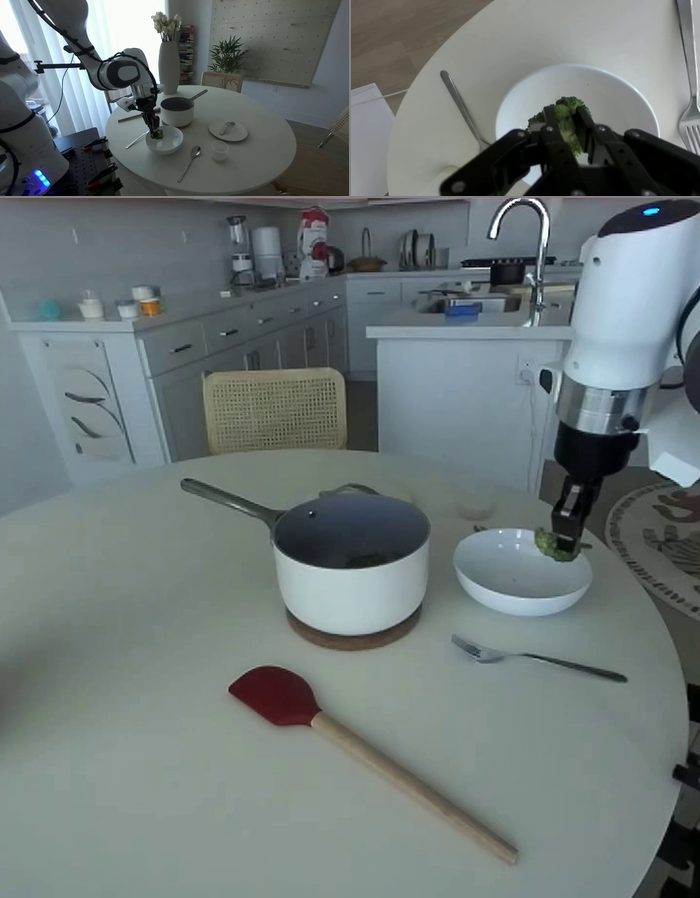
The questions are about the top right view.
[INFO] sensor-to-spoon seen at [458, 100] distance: 30.2cm
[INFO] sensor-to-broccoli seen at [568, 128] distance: 16.7cm
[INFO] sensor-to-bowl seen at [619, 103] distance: 23.4cm
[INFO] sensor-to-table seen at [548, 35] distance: 24.2cm
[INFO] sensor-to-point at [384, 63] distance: 126.5cm
